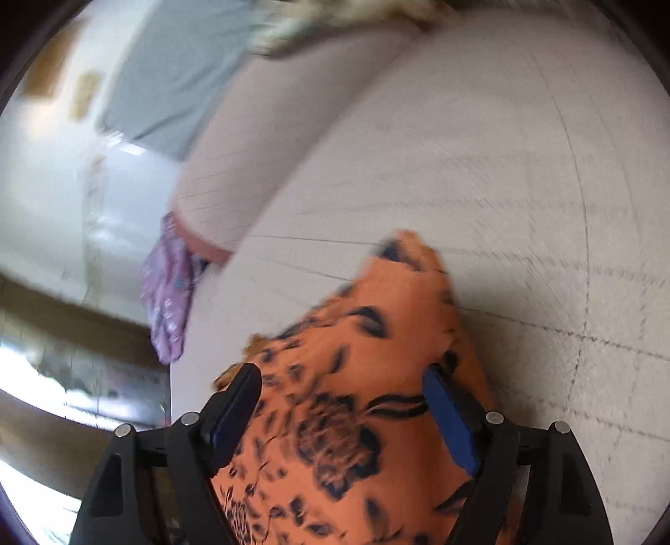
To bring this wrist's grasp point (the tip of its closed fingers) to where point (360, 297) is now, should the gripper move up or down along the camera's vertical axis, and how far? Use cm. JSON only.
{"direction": "up", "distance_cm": 3.4}

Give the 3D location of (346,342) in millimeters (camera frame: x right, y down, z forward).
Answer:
(5, 32, 167)

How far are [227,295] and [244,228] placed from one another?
174 mm

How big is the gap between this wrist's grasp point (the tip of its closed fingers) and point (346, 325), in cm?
4.4

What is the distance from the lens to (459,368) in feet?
0.340

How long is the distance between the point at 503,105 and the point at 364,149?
0.167 m

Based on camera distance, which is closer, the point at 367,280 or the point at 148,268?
the point at 367,280

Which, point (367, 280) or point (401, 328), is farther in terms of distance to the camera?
point (367, 280)

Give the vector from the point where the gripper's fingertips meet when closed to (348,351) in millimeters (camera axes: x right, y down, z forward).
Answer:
(6, 1, 34)

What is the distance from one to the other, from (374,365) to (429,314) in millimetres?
43

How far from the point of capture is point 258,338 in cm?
27.3

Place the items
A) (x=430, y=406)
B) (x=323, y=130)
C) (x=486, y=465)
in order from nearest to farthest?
(x=486, y=465)
(x=430, y=406)
(x=323, y=130)

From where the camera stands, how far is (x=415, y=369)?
122mm

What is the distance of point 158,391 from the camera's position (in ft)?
3.447

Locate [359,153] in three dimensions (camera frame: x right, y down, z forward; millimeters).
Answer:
(24, -161, 270)

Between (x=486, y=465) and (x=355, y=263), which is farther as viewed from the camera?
(x=355, y=263)

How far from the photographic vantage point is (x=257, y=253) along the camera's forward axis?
410mm

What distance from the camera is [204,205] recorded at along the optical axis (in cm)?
51.3

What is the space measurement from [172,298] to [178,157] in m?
0.409

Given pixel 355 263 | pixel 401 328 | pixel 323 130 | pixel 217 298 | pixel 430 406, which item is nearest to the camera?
pixel 430 406

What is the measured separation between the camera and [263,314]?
0.322 meters

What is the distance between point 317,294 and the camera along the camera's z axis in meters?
0.245

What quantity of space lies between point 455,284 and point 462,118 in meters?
0.150

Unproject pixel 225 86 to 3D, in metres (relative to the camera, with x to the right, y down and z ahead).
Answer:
(-0.257, -0.472, 0.411)

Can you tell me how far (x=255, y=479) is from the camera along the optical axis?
19.7cm

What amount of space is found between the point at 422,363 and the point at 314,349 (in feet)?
0.306

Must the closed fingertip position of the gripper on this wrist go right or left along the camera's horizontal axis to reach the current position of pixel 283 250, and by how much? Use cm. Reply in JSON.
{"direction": "left", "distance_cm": 7.2}
